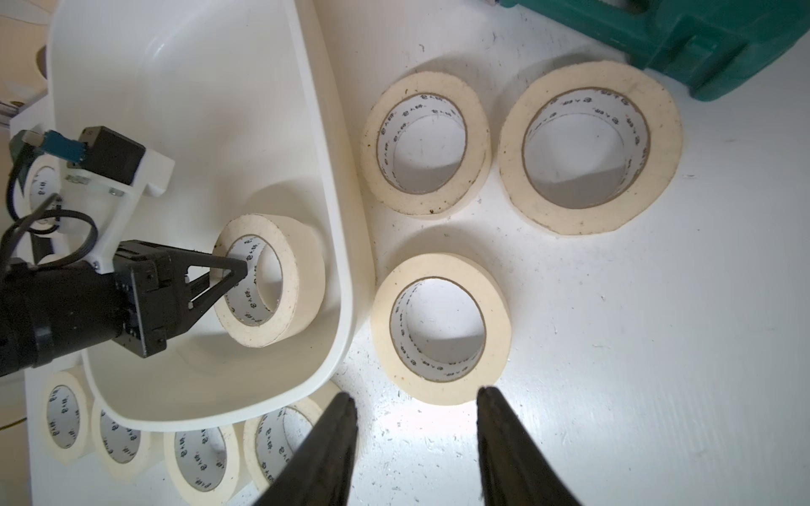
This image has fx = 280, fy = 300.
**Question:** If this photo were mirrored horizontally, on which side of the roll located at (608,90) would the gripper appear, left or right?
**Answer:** Right

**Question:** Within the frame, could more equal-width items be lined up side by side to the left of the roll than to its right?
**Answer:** Yes

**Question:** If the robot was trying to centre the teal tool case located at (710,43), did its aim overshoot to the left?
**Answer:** Yes

